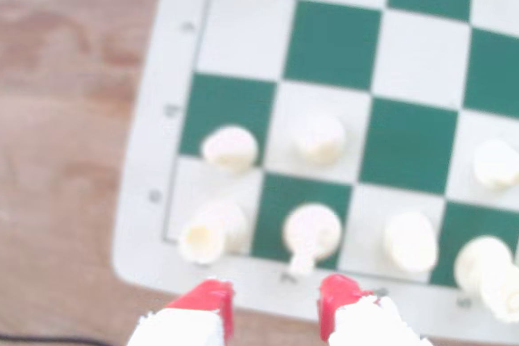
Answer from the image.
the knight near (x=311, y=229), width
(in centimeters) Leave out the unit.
2.2

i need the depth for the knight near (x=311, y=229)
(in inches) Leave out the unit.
8.3

